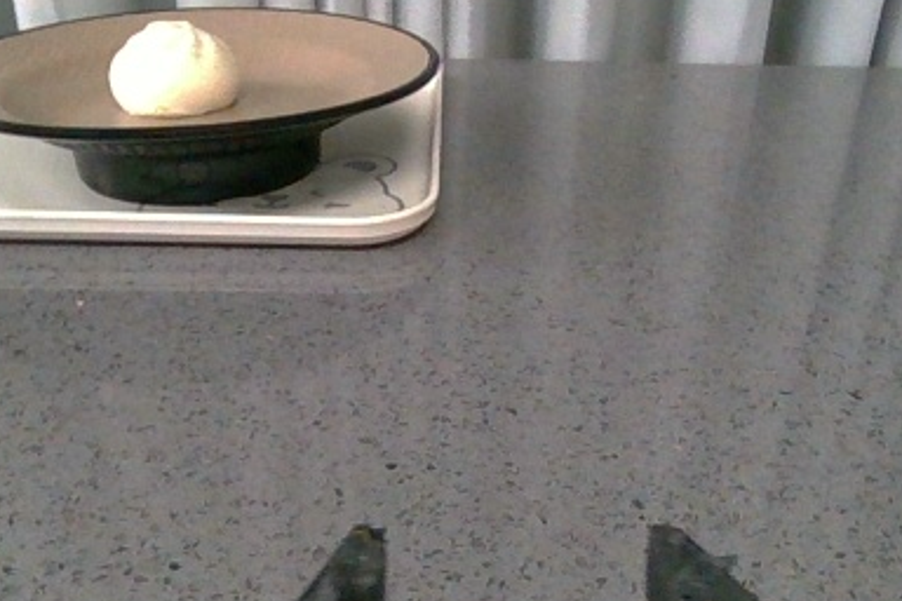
Relative to my fingertips, how far to the side is the plate at x=313, y=66?
Options: left by 0.07m | right by 0.07m
Answer:
left by 0.07m
What is the projected distance from the fingertips to the plate at x=313, y=66 along the approach direction?
Options: 0.09m | 0.04m | 0.41m | 0.19m
Answer:
0.41m
